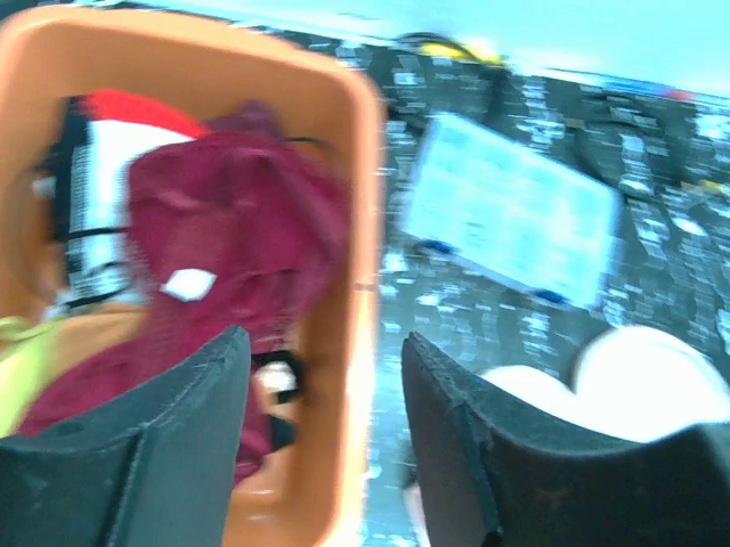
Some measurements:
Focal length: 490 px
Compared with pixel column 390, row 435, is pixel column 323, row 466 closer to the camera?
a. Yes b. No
a
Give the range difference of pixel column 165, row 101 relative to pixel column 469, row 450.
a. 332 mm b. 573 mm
a
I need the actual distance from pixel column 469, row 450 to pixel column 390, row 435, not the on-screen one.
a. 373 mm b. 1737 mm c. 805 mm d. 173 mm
a
